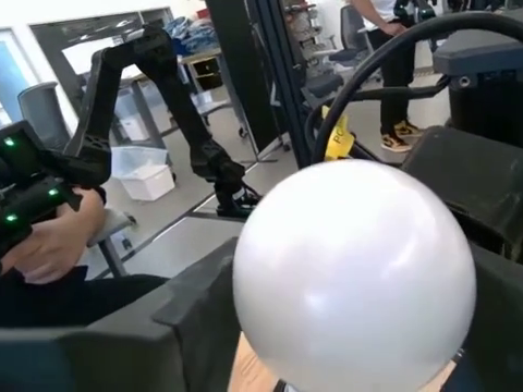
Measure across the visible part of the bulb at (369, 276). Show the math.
Real size ≈ 5.5 cm
Edge pixels: (233, 276), (474, 276)
Apparent size = 474 - 233 = 241 px
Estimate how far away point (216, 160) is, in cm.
77.6
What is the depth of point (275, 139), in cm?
394.9
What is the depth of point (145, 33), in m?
0.659
